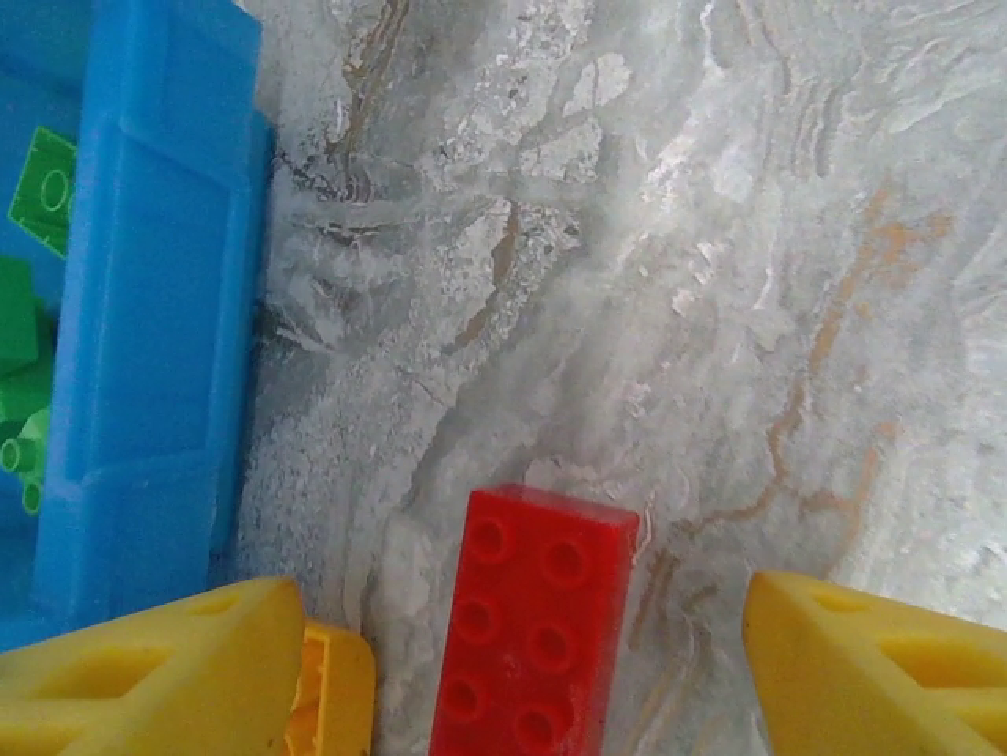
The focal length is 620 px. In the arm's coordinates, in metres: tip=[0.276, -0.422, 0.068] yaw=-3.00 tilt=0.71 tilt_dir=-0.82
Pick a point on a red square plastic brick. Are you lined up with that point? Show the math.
Red square plastic brick: pixel (546, 558)
Where the gripper would land if lowered vertically: (579, 580)
Error right in the image ≈ -0.006 m
Error up in the image ≈ 0.004 m
Image right, in the arm's axes = (cos(yaw), sin(yaw)) = (cos(-3.00), sin(-3.00)) = (-0.990, -0.141)
Image up, in the arm's axes = (-sin(yaw), cos(yaw)) = (0.141, -0.990)
Move = error right * image right + error up * image up = -0.006 * (-0.990, -0.141) + 0.004 * (0.141, -0.990) = (0.007, -0.003) m
New position = tip + move = (0.276, -0.422) + (0.007, -0.003) = (0.283, -0.425) m
Distance to move = sqrt(0.007^2 + (-0.003)^2) = 0.008 m
Lined up (within 0.02 m)? 0.008 < 0.02, so yes
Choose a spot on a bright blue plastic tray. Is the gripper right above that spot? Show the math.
Bright blue plastic tray: pixel (145, 82)
Where the gripper would land if lowered vertically: (579, 580)
Error right in the image ≈ -0.079 m
Error up in the image ≈ 0.100 m
Image right, in the arm's axes = (cos(yaw), sin(yaw)) = (cos(-3.00), sin(-3.00)) = (-0.990, -0.141)
Image up, in the arm's axes = (-sin(yaw), cos(yaw)) = (0.141, -0.990)
Move = error right * image right + error up * image up = -0.079 * (-0.990, -0.141) + 0.100 * (0.141, -0.990) = (0.092, -0.088) m
New position = tip + move = (0.276, -0.422) + (0.092, -0.088) = (0.368, -0.510) m
Distance to move = sqrt(0.092^2 + (-0.088)^2) = 0.127 m
Lined up (within 0.02 m)? 0.127 >= 0.02, so no
